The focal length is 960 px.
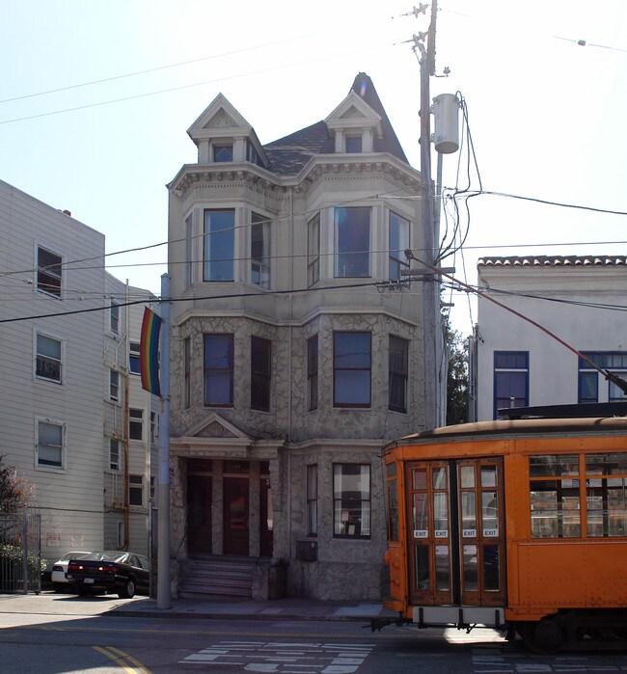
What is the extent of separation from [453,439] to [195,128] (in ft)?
47.0

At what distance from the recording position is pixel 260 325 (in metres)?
24.7

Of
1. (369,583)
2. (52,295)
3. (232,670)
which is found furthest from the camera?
(52,295)

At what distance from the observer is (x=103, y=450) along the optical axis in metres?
35.3

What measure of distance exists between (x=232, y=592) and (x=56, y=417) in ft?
36.1

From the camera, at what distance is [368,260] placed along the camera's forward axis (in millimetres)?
23906

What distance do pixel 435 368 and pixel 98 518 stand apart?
62.6 feet

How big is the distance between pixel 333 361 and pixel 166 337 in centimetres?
435

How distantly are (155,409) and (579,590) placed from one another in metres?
29.5

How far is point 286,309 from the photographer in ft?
82.8

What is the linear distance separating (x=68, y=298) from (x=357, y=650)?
20600mm

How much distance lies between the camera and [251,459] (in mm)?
24391

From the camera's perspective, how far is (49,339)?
31.3m

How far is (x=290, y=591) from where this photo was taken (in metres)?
23.3

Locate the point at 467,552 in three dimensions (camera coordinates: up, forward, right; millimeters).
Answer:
(-3020, 13484, 2150)

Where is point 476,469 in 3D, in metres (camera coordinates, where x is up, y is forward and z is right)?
(-1.86, 13.60, 2.29)

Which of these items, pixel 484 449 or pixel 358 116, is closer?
pixel 484 449

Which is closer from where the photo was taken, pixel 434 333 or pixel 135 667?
pixel 135 667

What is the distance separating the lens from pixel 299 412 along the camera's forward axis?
80.5 feet

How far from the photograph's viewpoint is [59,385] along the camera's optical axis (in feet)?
104

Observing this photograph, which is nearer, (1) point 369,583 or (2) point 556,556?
(2) point 556,556

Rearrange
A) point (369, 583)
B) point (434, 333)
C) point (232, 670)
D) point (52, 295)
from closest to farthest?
point (232, 670)
point (434, 333)
point (369, 583)
point (52, 295)

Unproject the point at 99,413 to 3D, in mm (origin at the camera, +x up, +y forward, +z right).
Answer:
(-2703, 34219, -7578)
